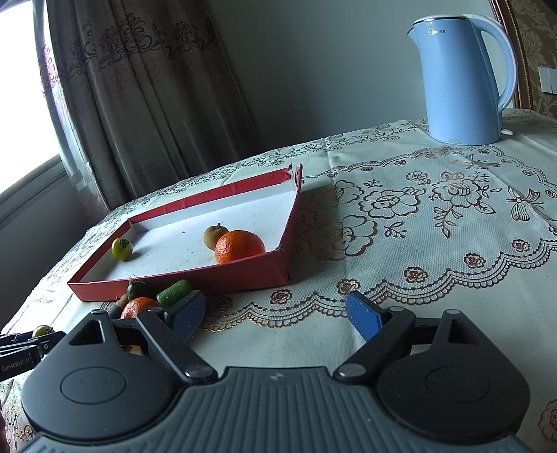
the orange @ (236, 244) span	1.5 in
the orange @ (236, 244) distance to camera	8.1 in
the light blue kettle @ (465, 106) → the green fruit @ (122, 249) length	22.6 in
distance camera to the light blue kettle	11.8 in
